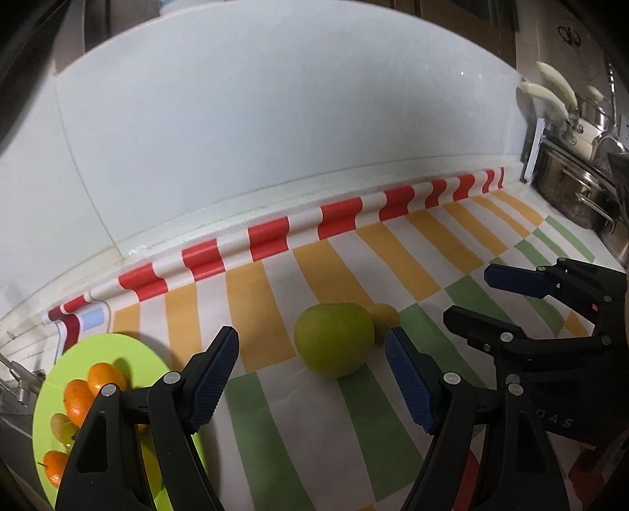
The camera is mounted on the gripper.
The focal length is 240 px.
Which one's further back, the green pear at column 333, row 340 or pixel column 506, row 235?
Pixel column 506, row 235, I'd say.
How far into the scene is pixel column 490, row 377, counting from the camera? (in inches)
I'd estimate 4.9in.
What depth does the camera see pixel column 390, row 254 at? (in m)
0.223m.
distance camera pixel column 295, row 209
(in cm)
It's 21.9cm away.
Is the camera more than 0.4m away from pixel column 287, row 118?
no
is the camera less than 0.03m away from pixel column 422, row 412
no
